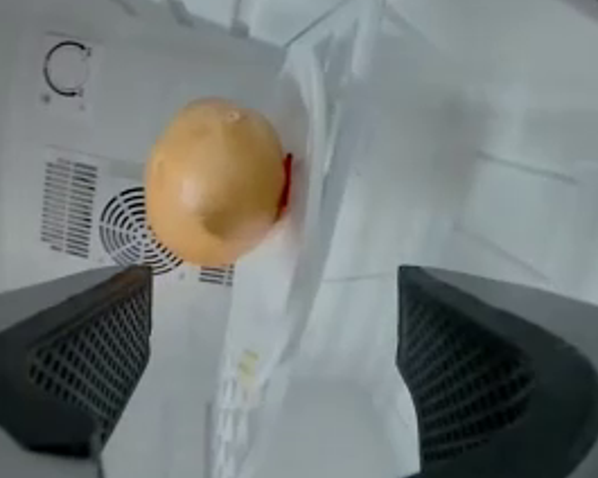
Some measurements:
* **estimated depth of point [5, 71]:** 19.1 cm.
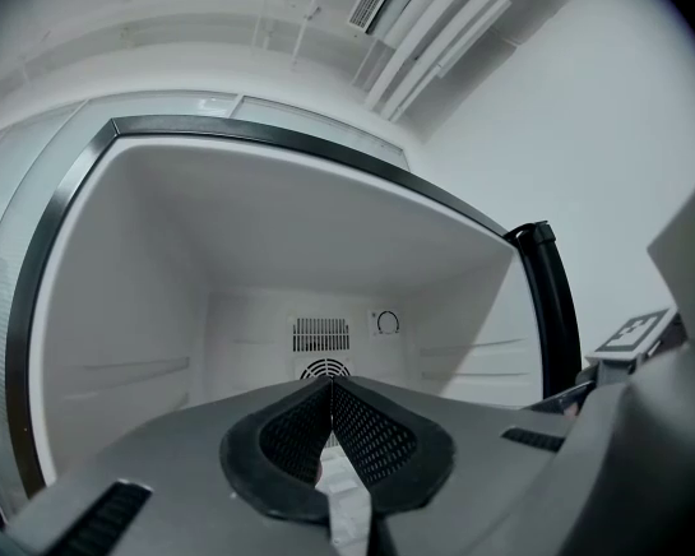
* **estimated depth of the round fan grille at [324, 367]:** 25.1 cm.
